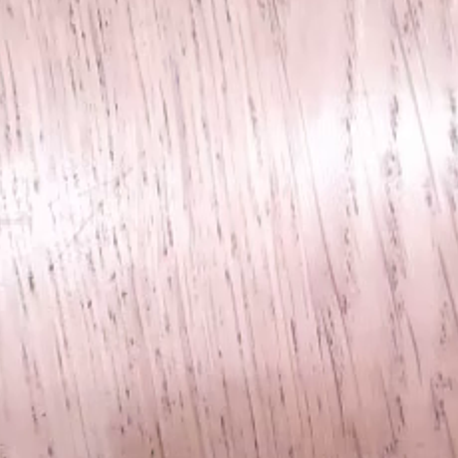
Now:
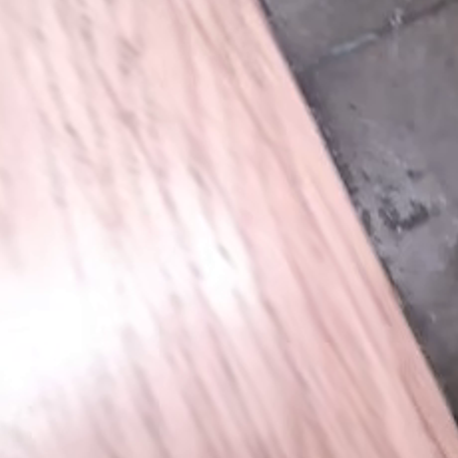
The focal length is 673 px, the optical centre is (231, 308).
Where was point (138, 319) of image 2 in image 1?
[407, 151]
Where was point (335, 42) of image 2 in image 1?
out of view
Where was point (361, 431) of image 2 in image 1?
out of view
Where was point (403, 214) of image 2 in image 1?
out of view
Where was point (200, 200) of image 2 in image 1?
out of view
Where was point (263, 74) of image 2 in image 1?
out of view
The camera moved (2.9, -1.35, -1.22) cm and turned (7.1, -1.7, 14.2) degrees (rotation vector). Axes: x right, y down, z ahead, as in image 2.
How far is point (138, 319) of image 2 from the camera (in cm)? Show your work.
Match in image 1: (407, 151)
Lens distortion: small
Without the rotation = (407, 151) rotated by (-7.1, 1.7, -14.2) degrees = (391, 195)
Shift in x = 391 − 138 = 253 px
Pixels from centre = 391 − 231 = 160 px
Depth = (focal length × move right − pixels from centre × move ahead) ÷ shift = (673 × 2.9 − 160 × (-1.22)) ÷ 253 = (1951.7 − (-195.2)) ÷ 253 = 2146.9 ÷ 253 = 8.5 cm
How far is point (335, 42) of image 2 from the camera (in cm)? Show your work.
Match in image 1: out of view, so can't triangulate
Depth by eye ≈ 52.5 cm
